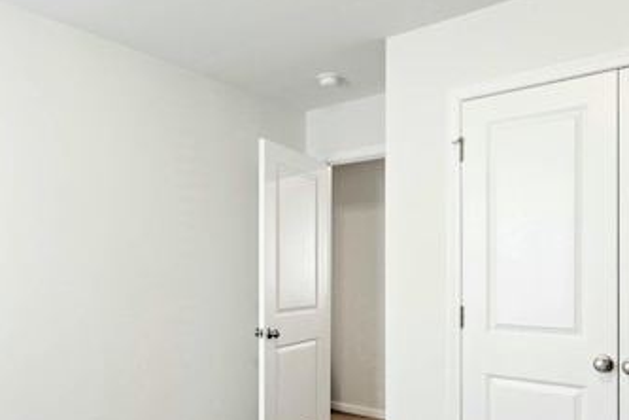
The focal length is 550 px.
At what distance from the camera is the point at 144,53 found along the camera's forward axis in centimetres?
299

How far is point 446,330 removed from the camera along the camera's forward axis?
97.1 inches

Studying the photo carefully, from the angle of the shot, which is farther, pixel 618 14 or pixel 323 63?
pixel 323 63

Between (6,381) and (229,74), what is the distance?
205 cm

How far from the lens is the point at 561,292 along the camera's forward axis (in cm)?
224

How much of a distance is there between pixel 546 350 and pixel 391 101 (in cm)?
135

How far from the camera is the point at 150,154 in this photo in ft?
9.71

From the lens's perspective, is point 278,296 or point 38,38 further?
point 278,296

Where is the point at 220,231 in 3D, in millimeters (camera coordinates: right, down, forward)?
(-588, 144, 3328)

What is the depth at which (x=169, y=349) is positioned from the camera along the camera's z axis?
2.93 m

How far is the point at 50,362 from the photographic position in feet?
7.84

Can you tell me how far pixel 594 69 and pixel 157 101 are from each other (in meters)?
2.10

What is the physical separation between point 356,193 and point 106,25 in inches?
119

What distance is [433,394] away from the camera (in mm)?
2478

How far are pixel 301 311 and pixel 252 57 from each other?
153 centimetres

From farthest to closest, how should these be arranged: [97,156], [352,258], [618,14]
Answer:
[352,258], [97,156], [618,14]

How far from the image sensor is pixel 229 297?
11.0 feet

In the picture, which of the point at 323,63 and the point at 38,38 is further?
the point at 323,63

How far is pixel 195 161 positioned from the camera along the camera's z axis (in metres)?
3.21

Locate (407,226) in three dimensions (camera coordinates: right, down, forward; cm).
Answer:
(43, 9, 265)

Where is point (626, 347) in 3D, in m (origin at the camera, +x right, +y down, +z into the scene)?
(1.17, 0.52, 2.08)

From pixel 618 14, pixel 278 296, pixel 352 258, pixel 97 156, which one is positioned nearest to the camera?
pixel 618 14

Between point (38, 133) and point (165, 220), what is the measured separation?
0.79 metres
